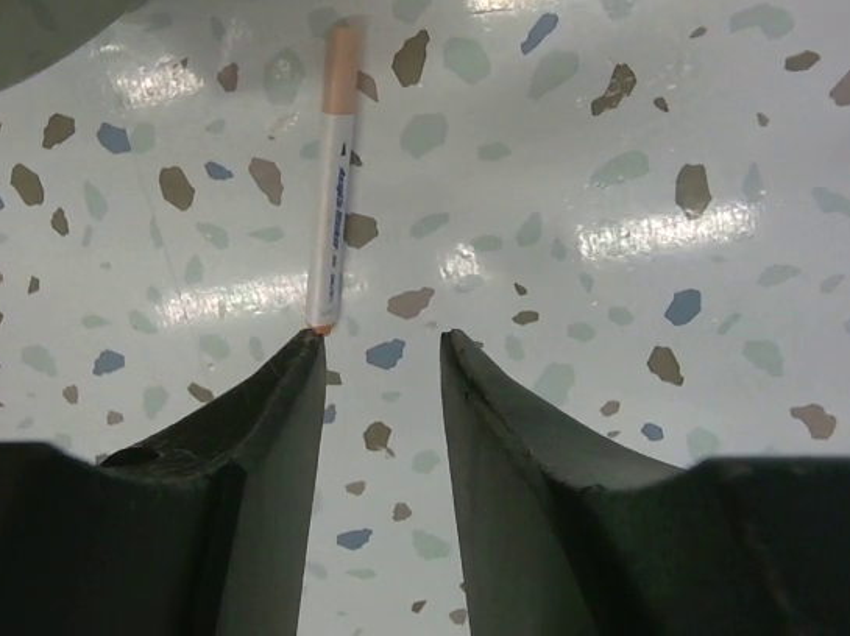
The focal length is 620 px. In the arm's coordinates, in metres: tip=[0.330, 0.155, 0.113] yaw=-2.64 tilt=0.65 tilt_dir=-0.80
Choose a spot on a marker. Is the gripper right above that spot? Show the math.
Marker: pixel (345, 36)
Going straight down, the gripper lands at: (434, 252)
Error right in the picture ≈ -0.033 m
Error up in the picture ≈ 0.081 m
Picture right, in the arm's axes = (cos(yaw), sin(yaw)) = (cos(-2.64), sin(-2.64)) = (-0.877, -0.481)
Picture up, in the arm's axes = (-sin(yaw), cos(yaw)) = (0.481, -0.877)
Move = error right × picture right + error up × picture up = -0.033 × (-0.877, -0.481) + 0.081 × (0.481, -0.877) = (0.068, -0.055) m
New position = tip + move = (0.330, 0.155) + (0.068, -0.055) = (0.398, 0.100) m
Length of the move = √(0.068² + (-0.055)²) = 0.087 m
Lined up (within 0.02 m)? 0.087 ≥ 0.02, so no
